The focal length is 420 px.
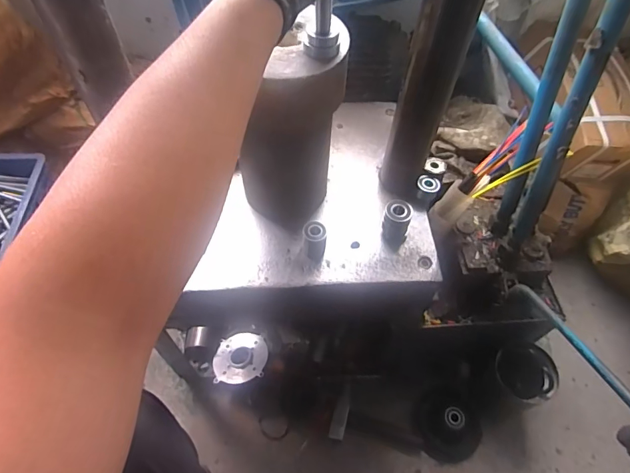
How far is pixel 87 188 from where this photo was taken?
0.690 feet

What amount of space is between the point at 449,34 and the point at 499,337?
60.2 cm

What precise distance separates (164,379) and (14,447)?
0.830 m

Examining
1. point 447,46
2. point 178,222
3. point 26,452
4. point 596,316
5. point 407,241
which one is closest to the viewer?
point 26,452

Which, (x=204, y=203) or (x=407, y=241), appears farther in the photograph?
(x=407, y=241)

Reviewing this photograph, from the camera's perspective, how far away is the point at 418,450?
879 millimetres

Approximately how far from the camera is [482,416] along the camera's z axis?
2.985ft

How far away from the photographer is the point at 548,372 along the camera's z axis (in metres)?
0.799

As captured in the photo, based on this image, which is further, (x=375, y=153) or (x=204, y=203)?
(x=375, y=153)

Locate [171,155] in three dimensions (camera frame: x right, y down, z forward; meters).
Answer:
(-0.080, -0.045, 0.232)

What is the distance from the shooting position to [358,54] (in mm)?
908

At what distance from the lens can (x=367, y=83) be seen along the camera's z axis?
93.4cm

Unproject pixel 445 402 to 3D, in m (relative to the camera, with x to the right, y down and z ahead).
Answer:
(0.278, 0.352, 0.888)

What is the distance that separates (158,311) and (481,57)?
3.676ft

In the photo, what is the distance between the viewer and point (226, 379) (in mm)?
883

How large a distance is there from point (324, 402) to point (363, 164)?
52.2 centimetres

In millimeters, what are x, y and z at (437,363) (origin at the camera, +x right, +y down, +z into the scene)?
(259, 268, 881)

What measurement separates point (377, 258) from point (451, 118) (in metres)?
0.524

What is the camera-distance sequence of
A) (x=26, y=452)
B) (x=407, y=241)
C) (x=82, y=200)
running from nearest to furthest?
(x=26, y=452), (x=82, y=200), (x=407, y=241)

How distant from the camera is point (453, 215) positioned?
0.708 m

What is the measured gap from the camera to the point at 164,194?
22.7 centimetres

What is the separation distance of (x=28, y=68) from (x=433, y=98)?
0.949 meters

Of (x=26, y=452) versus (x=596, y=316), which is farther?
(x=596, y=316)
